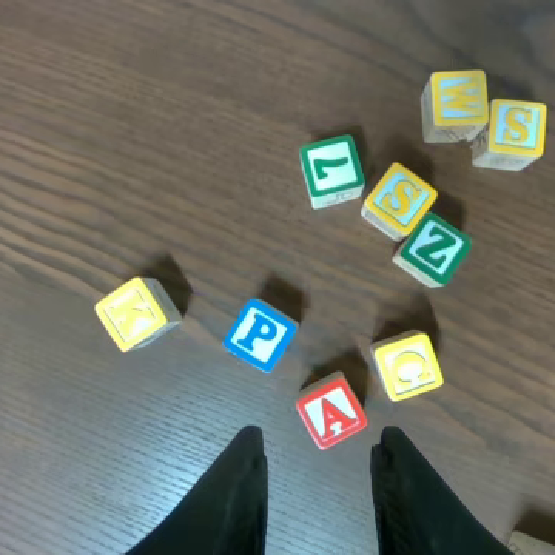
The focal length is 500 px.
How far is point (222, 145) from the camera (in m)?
0.306
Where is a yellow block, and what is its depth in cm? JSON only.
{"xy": [406, 359], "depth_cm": 26.6}
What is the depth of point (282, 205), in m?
0.303
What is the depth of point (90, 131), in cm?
30.7
